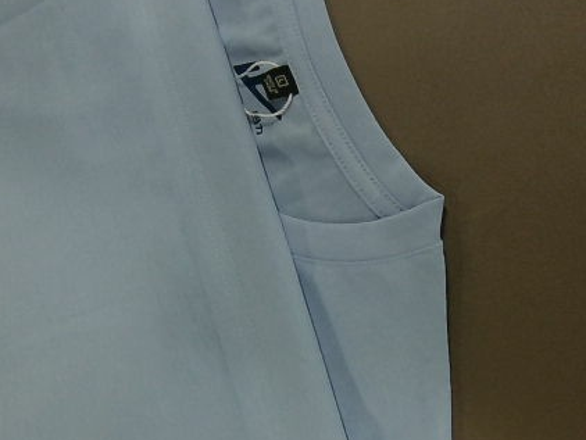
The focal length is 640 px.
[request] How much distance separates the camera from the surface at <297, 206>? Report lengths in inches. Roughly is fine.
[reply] 12 inches
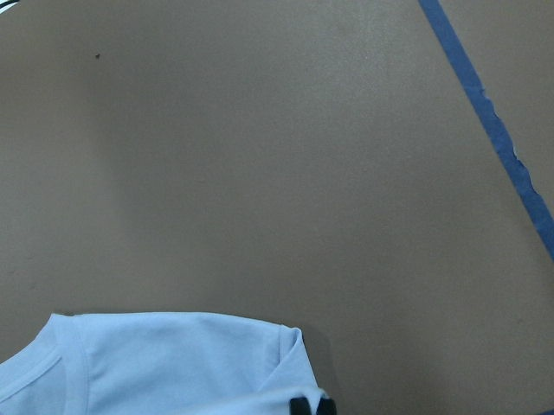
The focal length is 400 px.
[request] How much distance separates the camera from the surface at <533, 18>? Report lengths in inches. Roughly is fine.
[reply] 9 inches
